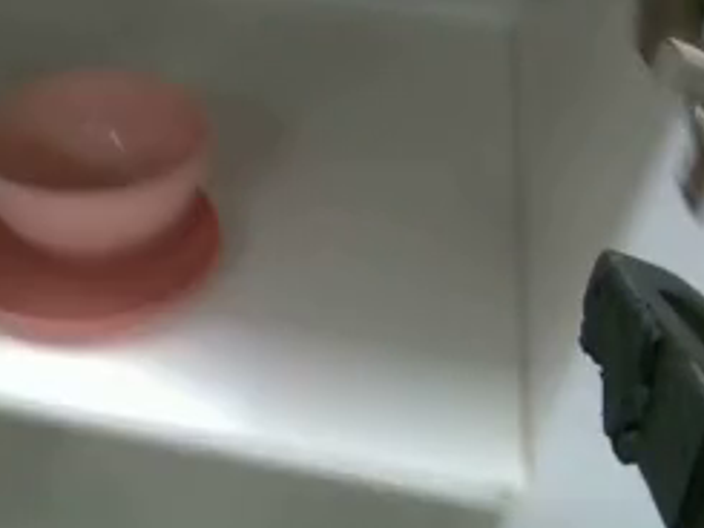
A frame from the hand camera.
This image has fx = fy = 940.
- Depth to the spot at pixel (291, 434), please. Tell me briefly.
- Roughly 18.2 inches from the viewpoint.
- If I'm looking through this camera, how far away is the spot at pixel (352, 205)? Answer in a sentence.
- The camera is 23.0 inches from the spot at pixel (352, 205).
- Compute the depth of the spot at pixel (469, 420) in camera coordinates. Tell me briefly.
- 19.0 inches from the camera.
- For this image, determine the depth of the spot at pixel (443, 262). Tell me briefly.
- 22.0 inches.
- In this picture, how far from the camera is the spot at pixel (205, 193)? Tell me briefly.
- 21.6 inches or so.
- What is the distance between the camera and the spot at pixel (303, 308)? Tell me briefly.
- Somewhere near 20.6 inches.
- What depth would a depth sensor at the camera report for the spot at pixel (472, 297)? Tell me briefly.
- 21.3 inches.
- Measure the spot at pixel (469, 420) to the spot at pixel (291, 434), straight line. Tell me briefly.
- Roughly 3.5 inches in a straight line.
